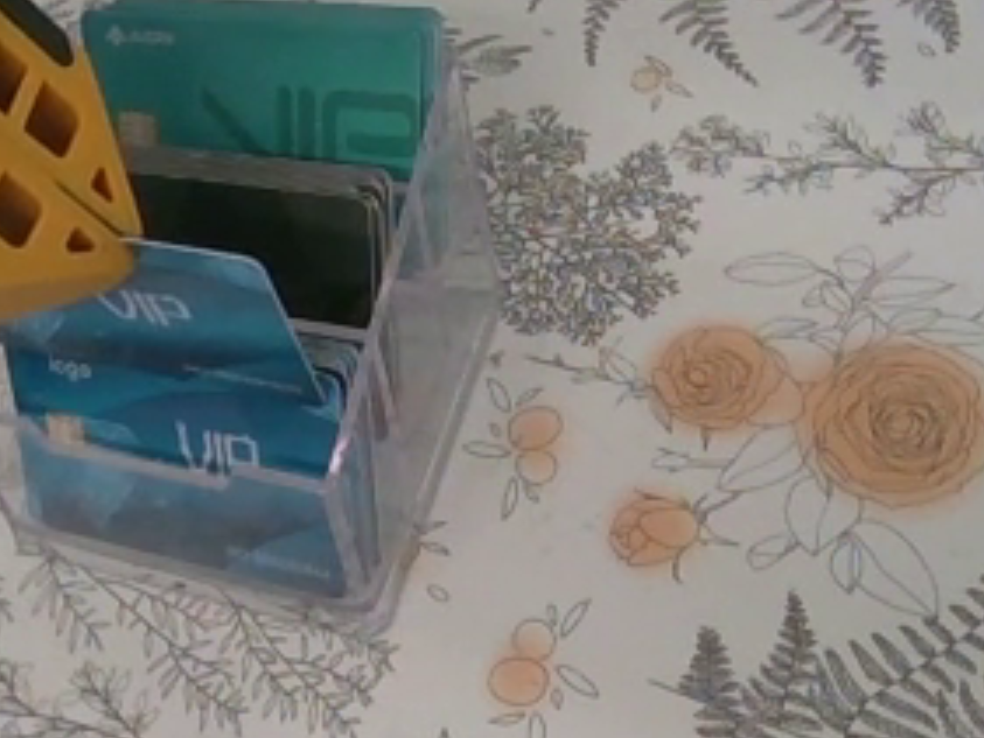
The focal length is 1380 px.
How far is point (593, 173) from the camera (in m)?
0.35
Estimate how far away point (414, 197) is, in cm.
29.2
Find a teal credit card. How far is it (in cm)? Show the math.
Location: (232, 75)
Edges: (246, 151), (267, 2)
Apparent size = √((267 − 246)² + (151 − 2)²) = 150 px
Actual size ≈ 3.3 cm
Depth = focal length × actual size ÷ apparent size = 1380 × 3.3 ÷ 150 = 30.4 cm
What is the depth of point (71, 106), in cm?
24.3
